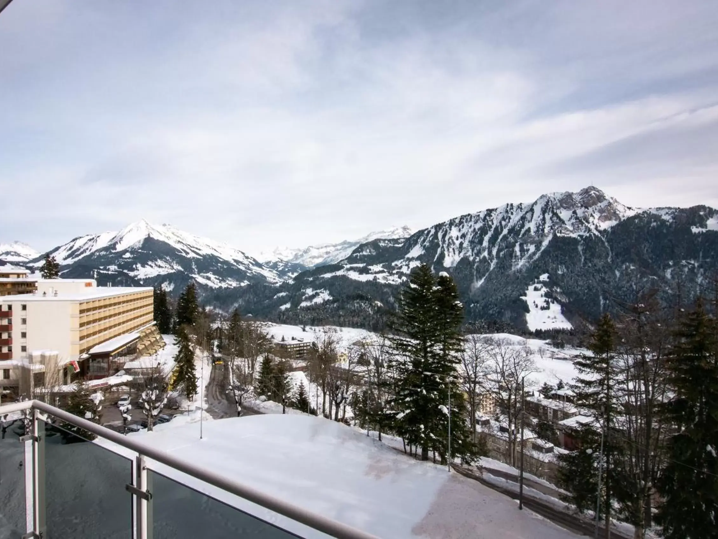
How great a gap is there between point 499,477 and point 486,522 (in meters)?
8.55

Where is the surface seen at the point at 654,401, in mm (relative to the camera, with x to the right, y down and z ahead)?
(8854, 4001, 13483)

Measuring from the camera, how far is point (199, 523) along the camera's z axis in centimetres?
161

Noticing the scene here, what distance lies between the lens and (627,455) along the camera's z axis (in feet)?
46.6

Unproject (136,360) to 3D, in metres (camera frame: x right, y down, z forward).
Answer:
(-19.33, 7.83, 33.94)

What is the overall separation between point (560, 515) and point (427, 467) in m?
5.18

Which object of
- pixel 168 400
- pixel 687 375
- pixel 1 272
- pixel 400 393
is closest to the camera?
pixel 687 375

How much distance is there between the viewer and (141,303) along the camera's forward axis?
149 feet

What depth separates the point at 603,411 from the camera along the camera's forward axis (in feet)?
48.9

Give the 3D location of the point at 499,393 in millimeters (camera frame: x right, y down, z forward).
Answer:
(8732, 7830, 27231)

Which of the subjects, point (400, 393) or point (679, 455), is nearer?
point (679, 455)

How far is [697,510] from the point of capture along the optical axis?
1105cm

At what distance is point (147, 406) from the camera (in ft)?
71.7

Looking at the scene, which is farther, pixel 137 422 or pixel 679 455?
pixel 137 422

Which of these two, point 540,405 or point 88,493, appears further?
point 540,405

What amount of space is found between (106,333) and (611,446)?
122 feet

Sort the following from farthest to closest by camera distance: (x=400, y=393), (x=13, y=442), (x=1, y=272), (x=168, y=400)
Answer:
(x=1, y=272) > (x=168, y=400) > (x=400, y=393) > (x=13, y=442)

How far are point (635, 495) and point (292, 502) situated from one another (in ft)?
53.9

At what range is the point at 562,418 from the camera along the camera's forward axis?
3415 centimetres

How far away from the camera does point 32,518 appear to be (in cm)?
233

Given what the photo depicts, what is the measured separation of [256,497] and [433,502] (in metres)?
16.1

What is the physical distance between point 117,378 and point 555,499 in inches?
1111

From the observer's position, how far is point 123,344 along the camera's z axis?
116 feet
